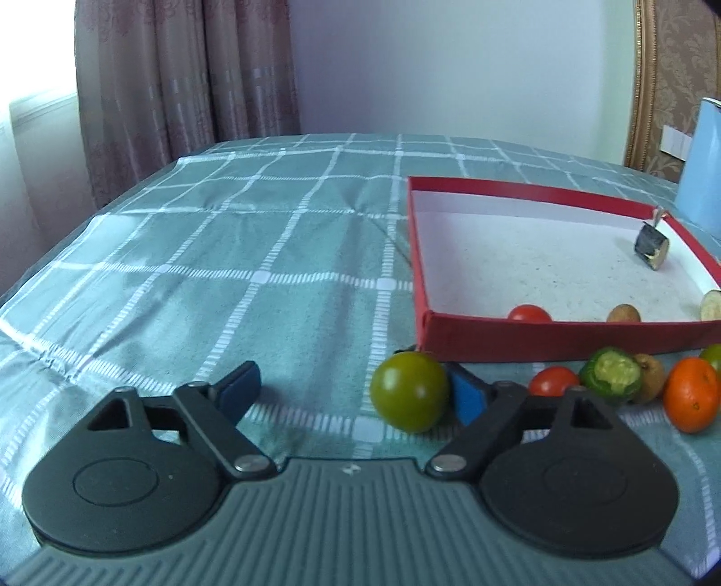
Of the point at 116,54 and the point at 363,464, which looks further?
the point at 116,54

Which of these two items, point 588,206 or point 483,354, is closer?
point 483,354

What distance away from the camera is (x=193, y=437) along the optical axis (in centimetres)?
7.3

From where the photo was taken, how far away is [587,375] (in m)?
0.13

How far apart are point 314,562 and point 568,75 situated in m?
1.24

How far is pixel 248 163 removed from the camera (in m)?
0.47

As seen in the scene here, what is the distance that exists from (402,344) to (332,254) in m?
0.10

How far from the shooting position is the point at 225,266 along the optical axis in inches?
9.77

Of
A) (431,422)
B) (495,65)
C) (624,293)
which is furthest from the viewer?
(495,65)

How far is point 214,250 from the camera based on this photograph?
26.8 cm

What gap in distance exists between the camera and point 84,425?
0.206ft

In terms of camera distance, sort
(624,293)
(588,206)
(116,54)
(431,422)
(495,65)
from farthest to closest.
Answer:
(495,65), (116,54), (588,206), (624,293), (431,422)

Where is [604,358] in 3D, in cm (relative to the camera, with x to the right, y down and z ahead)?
(12.4, 3.6, 12.7)

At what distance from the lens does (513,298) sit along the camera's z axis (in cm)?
20.4

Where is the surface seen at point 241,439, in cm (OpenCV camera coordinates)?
(-2.5, 3.6, 6.9)

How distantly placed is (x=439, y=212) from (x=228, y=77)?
0.88 m

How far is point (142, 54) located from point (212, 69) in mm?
253

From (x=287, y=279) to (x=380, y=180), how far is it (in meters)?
0.21

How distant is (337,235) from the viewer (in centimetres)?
27.7

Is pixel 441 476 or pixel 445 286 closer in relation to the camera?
pixel 441 476

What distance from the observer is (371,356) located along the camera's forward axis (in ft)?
0.57

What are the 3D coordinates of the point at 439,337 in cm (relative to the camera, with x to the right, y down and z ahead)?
(4.2, 2.5, 15.5)

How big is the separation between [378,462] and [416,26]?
123.9cm
